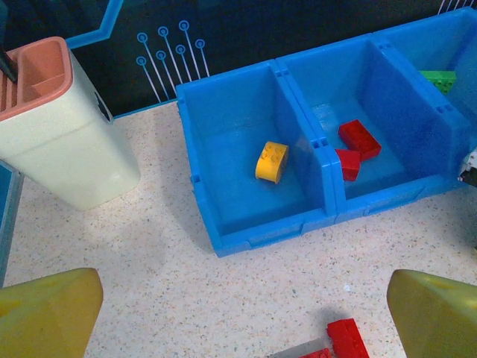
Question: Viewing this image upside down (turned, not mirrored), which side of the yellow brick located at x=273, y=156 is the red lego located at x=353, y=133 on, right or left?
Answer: left

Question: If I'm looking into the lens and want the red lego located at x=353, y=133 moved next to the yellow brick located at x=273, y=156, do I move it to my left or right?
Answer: right

